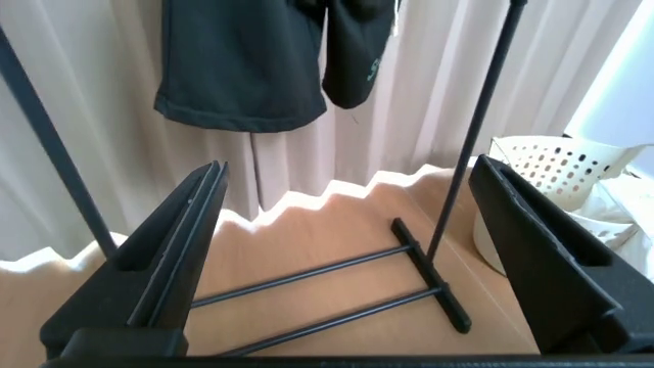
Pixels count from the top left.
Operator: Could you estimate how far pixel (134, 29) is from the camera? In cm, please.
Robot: ~74 cm
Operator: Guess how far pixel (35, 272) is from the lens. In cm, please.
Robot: ~104 cm
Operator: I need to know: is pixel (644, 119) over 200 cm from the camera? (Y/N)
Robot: N
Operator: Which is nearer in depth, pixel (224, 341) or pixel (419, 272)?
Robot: pixel (224, 341)
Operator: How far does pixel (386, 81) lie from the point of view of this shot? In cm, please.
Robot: ~102 cm
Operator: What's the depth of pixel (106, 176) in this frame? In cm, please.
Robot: ~93 cm
